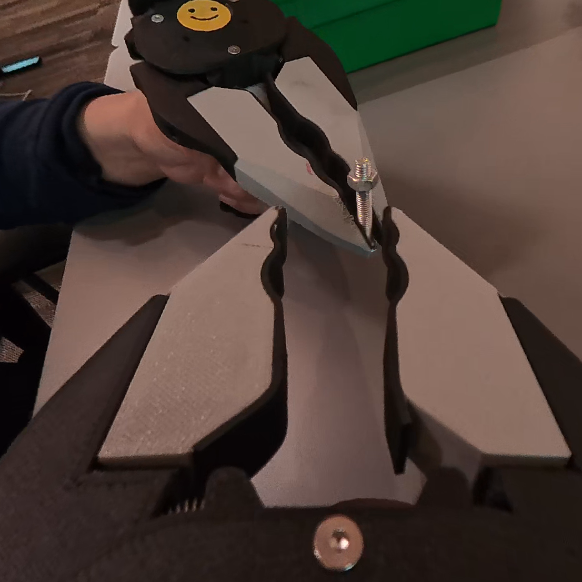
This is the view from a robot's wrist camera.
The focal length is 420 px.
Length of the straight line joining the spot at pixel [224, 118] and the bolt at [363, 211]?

2.9 inches

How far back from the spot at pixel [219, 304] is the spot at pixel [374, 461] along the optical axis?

3.9 inches

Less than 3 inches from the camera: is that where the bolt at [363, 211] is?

No

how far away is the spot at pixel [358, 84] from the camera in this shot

13.8 inches

